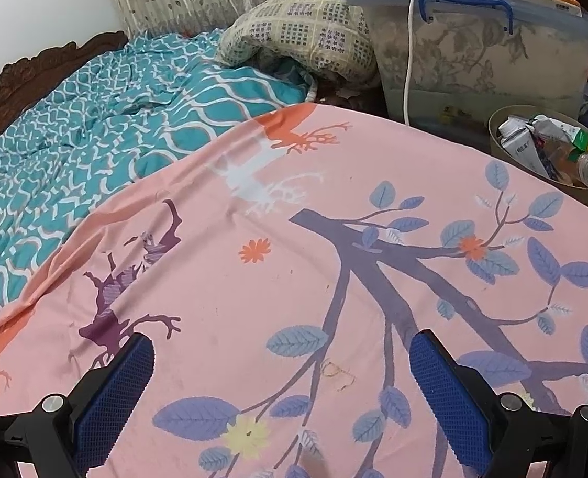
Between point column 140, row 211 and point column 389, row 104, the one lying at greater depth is point column 389, row 104.
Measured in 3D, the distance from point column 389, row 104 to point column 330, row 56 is 0.160 metres.
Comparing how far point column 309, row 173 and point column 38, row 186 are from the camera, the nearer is point column 309, row 173.
